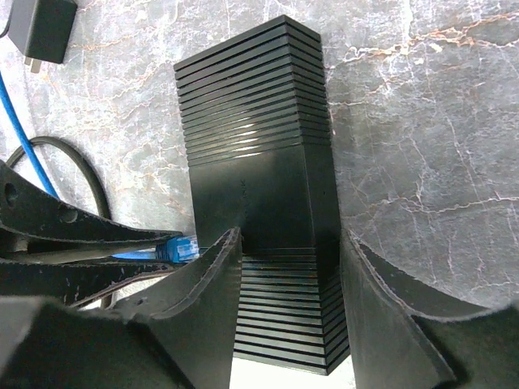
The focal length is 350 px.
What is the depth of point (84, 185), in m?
0.269
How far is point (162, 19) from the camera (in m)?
0.209
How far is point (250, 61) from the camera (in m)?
0.142
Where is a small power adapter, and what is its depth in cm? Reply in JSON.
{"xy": [42, 18], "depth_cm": 25.0}
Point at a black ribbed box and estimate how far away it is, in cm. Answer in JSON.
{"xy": [252, 81], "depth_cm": 14.3}
